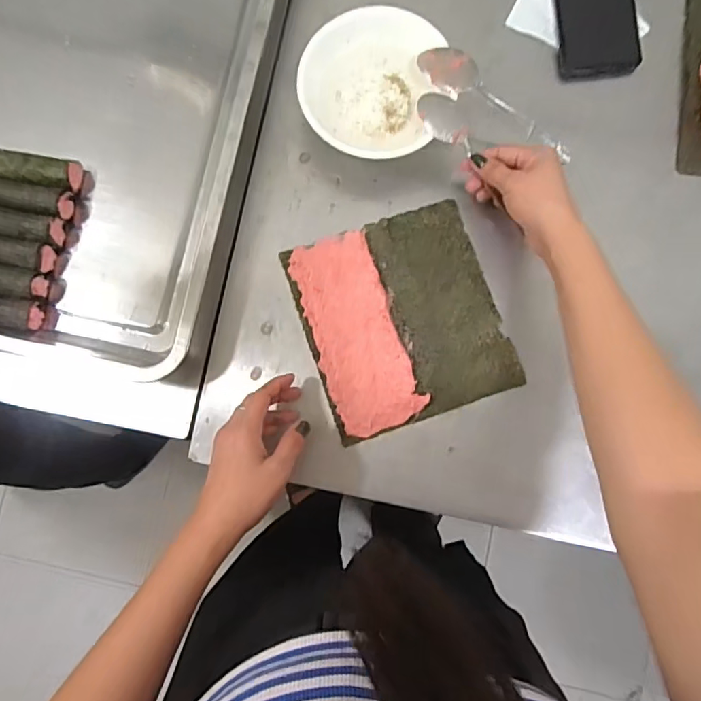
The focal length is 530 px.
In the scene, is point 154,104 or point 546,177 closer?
point 546,177

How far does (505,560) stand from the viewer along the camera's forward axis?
1209 millimetres

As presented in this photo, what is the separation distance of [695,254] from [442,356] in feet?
0.86

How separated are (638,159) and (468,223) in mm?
180

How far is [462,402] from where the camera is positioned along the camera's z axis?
499 millimetres

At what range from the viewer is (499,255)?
51.5cm

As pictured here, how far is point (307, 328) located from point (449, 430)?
166mm

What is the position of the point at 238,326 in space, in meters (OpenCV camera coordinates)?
(-0.109, -0.023, 0.510)

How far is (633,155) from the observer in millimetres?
530

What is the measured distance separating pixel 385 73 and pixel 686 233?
0.33 m

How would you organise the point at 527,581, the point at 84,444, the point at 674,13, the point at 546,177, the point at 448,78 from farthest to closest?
the point at 527,581
the point at 84,444
the point at 674,13
the point at 448,78
the point at 546,177

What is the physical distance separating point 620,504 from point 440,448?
197 mm

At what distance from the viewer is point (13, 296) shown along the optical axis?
1.614ft

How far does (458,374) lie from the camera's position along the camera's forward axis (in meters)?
0.50

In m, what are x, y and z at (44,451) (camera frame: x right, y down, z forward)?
(-0.526, 0.174, 0.892)

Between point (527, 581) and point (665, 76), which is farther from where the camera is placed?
point (527, 581)

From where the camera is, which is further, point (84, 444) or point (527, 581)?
point (527, 581)

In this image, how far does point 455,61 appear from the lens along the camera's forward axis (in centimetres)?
48.2

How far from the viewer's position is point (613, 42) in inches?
20.72

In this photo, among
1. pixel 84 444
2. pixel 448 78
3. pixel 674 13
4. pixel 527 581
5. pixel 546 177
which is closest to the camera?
pixel 546 177

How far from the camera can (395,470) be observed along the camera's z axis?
1.620ft

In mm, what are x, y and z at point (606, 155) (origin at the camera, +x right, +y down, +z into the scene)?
(256, -195, 533)

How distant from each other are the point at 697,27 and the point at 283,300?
0.49 m
